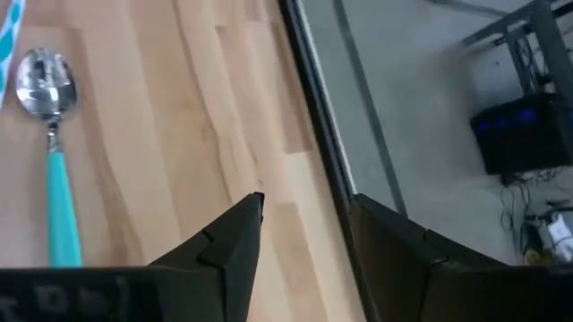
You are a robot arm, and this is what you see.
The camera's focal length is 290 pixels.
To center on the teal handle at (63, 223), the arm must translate left.
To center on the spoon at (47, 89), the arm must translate left.
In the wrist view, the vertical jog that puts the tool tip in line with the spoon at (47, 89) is 1 inch up.
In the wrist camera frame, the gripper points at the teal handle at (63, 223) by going down.
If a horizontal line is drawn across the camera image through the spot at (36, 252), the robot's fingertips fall above it.
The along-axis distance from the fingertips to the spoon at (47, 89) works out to 5 inches.
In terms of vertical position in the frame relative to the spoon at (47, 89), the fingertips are further down.
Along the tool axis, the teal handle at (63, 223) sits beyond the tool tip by 4 inches.
